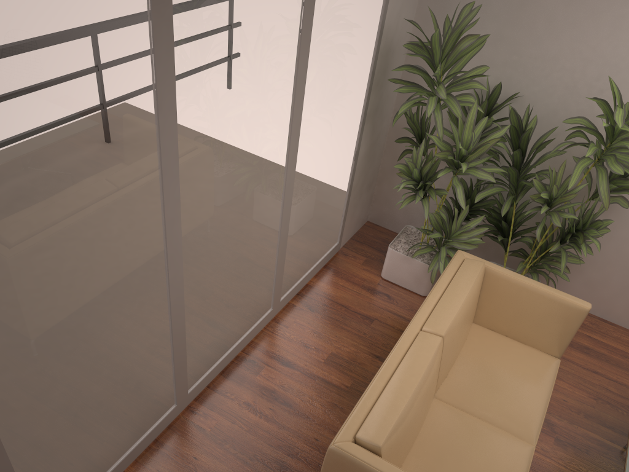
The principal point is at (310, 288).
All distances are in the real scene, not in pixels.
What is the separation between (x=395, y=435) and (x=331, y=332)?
1596 millimetres

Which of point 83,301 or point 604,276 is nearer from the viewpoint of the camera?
point 83,301

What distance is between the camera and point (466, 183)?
4126 millimetres

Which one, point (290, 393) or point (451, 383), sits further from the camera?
point (290, 393)

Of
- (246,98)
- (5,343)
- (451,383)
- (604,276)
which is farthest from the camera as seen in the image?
(604,276)

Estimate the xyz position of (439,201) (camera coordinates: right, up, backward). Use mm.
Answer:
(1100, 745, -4622)

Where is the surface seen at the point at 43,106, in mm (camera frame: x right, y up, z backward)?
(-775, 531, -1576)

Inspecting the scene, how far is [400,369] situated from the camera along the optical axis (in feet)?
8.68

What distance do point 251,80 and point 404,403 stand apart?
162cm

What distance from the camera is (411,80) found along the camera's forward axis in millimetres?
4195

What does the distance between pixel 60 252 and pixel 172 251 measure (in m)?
0.63

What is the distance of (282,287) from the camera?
3.86 m

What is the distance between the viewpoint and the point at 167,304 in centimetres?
262

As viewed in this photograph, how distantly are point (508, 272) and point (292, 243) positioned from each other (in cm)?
141

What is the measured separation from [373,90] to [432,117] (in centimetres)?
67

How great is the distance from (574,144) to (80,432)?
3.02 metres

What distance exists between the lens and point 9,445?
6.74 ft

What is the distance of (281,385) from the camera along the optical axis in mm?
3511

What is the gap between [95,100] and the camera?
1731mm

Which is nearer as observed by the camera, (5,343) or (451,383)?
(5,343)

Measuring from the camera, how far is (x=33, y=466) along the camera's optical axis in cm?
223

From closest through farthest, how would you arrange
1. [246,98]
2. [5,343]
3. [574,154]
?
[5,343]
[246,98]
[574,154]

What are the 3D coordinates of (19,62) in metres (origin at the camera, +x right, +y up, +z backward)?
(-0.78, 0.61, -1.46)
